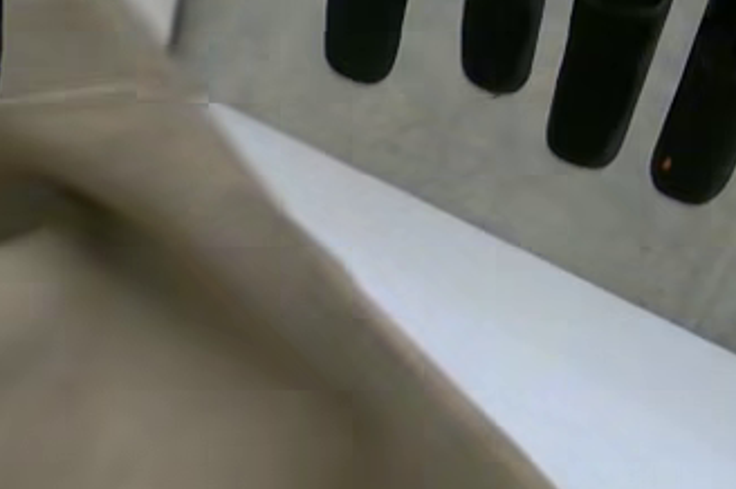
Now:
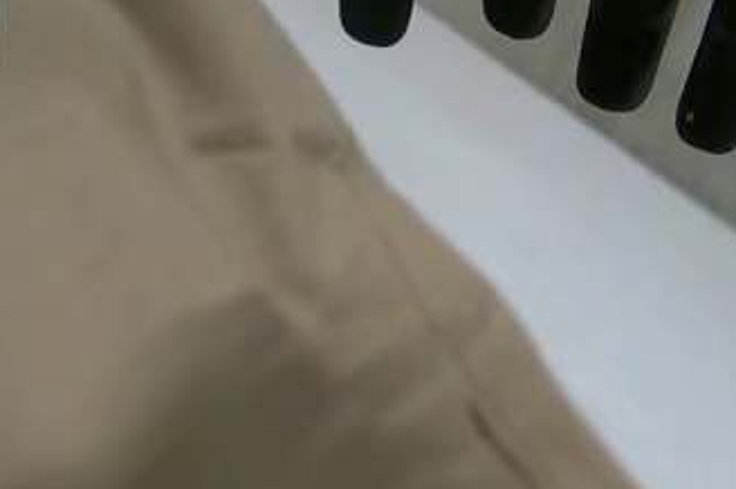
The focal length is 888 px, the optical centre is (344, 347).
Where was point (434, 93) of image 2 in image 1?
[561, 344]
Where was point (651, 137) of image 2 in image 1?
out of view
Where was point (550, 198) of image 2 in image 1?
[724, 454]
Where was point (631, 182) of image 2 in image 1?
out of view
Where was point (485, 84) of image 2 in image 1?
[612, 324]
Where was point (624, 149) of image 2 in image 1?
out of view
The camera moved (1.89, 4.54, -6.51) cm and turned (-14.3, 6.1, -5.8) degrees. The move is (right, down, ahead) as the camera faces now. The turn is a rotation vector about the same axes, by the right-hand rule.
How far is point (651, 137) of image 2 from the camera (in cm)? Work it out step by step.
Same point in image 1: out of view, so can't triangulate
Depth by eye ≈ 63.2 cm
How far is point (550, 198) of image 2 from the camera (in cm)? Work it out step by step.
Same point in image 1: (724, 454)
Lens distortion: small
Corrected for the turn = (724, 454) rotated by (14.3, -6.1, 5.8) degrees = (614, 263)
Shift in y = 263 - 198 = 65 px
Pixels from centre = 263 - 347 = -84 px
Depth = (focal length · move down - pixels from centre · move ahead) / shift = (888 · 4.54 - (-84) · (-6.51)) / 65 = (4031.52 - 546.84) / 65 = 3484.68 / 65 = 53.6 cm
